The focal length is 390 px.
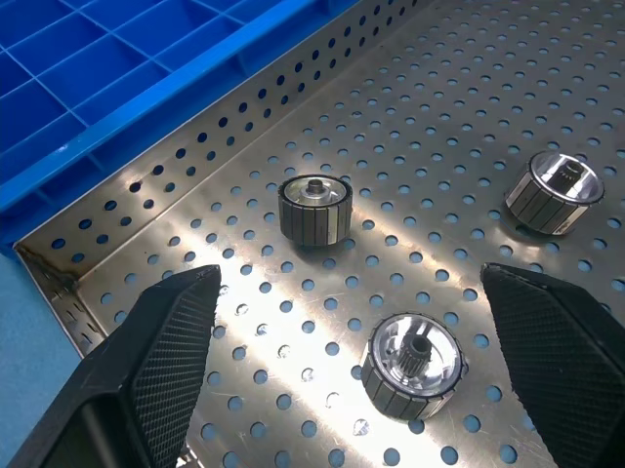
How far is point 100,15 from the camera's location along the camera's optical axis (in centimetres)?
29.7

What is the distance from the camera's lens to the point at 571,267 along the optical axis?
195 millimetres

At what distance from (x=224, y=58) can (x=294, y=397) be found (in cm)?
18.0

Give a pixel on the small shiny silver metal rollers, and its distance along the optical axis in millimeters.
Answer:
(312, 207), 186 millimeters

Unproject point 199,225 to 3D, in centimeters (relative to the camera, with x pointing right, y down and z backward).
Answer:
(-6.4, -0.4, -22.9)

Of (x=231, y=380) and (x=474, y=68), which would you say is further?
(x=474, y=68)

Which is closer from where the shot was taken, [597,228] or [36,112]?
[597,228]

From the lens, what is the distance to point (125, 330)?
0.07 meters

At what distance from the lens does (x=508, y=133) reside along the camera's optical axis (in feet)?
0.80

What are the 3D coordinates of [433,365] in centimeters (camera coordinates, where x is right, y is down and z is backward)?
(4.9, 5.1, -14.9)

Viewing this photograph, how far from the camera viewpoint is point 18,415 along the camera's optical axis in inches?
6.79

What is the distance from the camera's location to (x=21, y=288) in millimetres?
214

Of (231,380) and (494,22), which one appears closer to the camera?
(231,380)

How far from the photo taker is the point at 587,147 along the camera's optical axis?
0.23 m

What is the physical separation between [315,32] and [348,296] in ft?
0.55

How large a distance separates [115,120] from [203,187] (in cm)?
6.5

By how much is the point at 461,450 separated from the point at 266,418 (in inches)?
3.25

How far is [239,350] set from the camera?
0.620 feet
